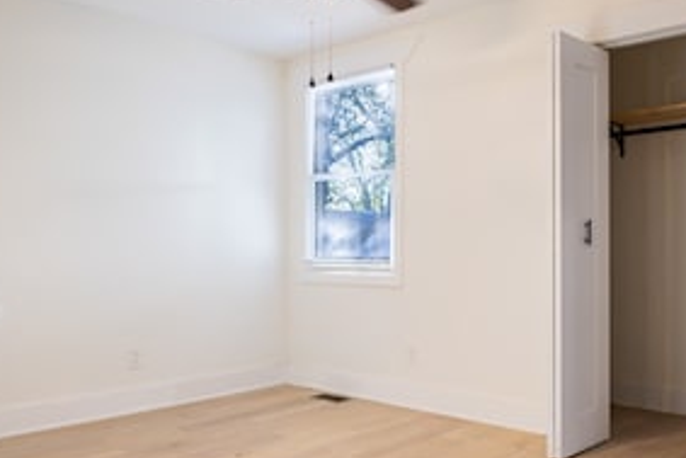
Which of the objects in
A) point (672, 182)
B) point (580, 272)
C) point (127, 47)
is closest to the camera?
point (580, 272)

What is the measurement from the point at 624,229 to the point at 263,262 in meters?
2.78

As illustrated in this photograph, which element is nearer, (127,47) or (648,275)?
(648,275)

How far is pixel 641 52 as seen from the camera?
408 cm

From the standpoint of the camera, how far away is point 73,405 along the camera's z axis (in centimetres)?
452

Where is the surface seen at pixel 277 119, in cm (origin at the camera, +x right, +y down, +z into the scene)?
(-46, -87, 556)

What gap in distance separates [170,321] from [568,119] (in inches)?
122

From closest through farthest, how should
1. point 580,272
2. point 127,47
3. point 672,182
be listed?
1. point 580,272
2. point 672,182
3. point 127,47

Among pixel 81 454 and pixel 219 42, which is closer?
pixel 81 454

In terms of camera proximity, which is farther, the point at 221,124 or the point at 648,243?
the point at 221,124

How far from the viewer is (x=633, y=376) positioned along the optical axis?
4.05 meters

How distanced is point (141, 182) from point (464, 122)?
221 centimetres

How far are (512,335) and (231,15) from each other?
2.74 metres

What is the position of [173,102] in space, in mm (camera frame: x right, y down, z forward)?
(-1106, -874, 5010)

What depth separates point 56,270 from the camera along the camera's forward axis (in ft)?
14.9

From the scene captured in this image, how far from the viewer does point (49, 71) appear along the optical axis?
4.52 meters

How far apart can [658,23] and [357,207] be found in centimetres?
261

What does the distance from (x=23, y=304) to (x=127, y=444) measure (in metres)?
1.10

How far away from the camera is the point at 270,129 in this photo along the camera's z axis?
217 inches

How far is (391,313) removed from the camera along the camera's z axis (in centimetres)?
467

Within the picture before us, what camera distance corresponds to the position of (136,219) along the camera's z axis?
4.85 m

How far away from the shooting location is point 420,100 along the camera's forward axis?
176 inches

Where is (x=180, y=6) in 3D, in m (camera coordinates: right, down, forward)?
(-0.95, -1.39, 4.48)
